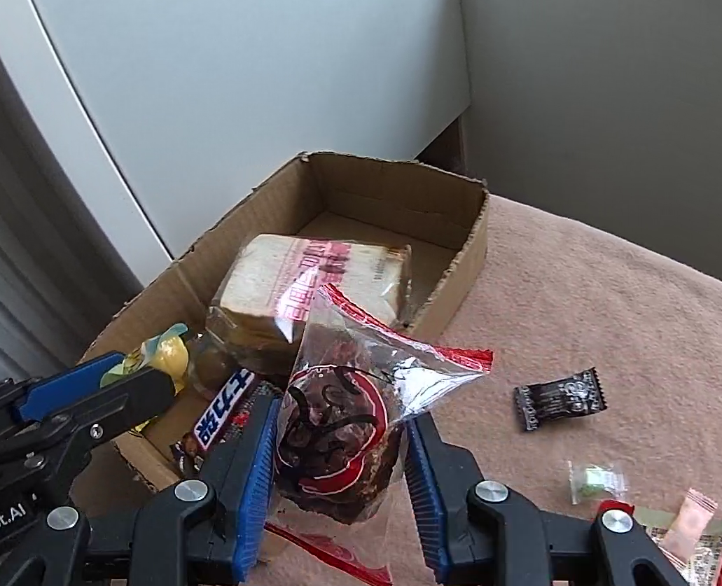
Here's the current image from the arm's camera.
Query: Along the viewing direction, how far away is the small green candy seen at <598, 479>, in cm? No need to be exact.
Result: 18 cm
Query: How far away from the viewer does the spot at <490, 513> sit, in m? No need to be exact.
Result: 0.07 m
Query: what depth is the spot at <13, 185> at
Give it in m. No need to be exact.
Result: 0.31 m
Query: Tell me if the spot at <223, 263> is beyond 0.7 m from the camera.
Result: no
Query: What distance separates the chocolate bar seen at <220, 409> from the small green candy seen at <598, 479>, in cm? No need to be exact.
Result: 21 cm
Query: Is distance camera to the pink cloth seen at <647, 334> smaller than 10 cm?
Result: no
